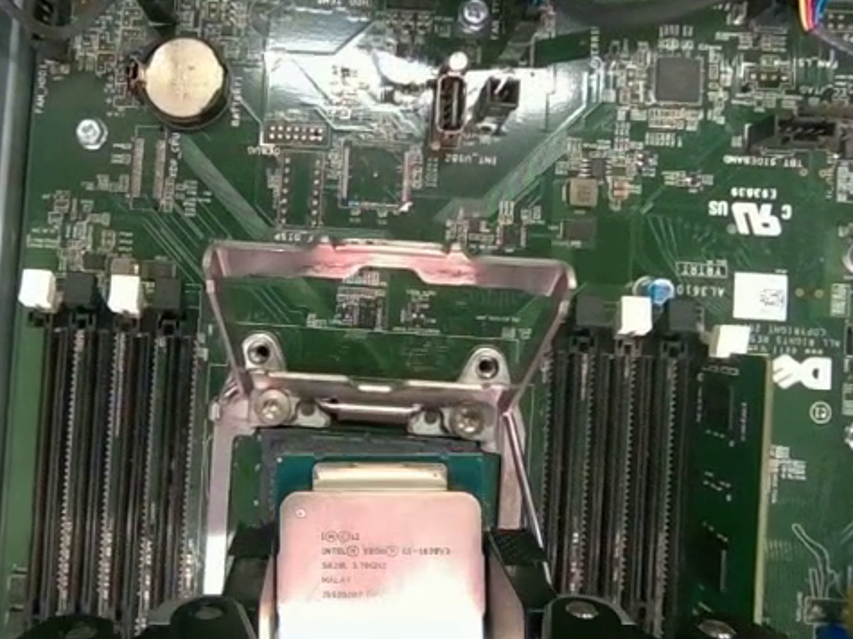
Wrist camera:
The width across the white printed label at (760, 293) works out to 1.4 cm.
